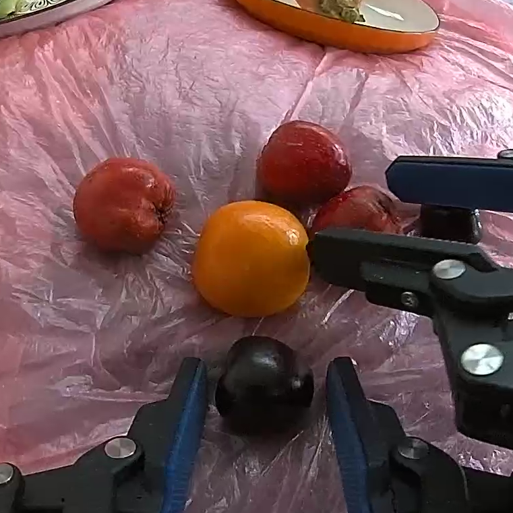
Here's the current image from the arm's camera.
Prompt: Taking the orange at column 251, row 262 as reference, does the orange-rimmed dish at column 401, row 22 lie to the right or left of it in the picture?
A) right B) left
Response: A

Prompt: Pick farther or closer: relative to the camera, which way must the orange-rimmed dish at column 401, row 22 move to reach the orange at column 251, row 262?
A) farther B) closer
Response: B

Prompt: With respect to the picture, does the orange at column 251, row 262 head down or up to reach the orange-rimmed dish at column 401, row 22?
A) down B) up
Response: B

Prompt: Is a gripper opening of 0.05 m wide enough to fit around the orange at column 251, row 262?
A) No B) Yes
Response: B

